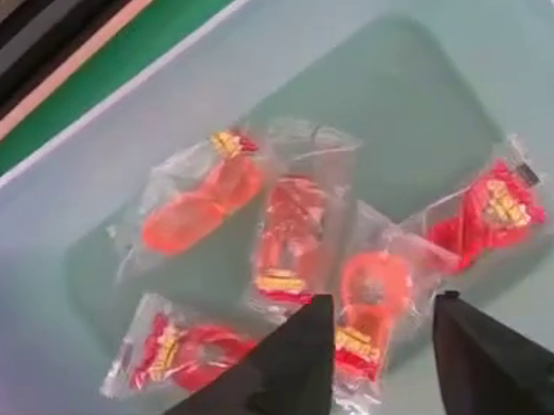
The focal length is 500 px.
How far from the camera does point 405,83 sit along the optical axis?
18.2 cm

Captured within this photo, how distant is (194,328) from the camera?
184 mm

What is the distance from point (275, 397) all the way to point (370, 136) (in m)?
0.137

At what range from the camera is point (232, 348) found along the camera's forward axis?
0.587ft

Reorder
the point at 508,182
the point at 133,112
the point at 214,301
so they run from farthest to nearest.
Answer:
the point at 214,301, the point at 508,182, the point at 133,112

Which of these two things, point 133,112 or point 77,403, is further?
point 77,403

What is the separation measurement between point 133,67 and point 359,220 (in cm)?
10.4

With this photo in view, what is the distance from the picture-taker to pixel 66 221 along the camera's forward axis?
0.178 meters

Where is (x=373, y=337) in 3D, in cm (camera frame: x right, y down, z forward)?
(3.3, 4.4, 16.2)

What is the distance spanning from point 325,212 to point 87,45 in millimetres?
108

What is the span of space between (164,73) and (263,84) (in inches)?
2.17

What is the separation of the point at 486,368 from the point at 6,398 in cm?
14.1

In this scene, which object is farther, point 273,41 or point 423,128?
point 423,128

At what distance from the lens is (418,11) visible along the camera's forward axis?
184 mm

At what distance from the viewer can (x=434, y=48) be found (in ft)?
0.599

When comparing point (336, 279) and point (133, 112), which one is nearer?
point (133, 112)

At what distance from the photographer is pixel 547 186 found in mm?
172

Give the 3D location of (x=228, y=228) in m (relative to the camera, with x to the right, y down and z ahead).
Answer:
(-0.018, 0.008, 0.191)

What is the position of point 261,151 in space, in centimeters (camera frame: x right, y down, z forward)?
(-0.5, -2.0, 18.4)

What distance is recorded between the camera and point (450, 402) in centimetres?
8.8

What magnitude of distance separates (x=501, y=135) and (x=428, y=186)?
3.4cm

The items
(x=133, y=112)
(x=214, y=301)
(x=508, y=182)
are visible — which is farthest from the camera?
(x=214, y=301)

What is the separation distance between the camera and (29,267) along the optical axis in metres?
0.181
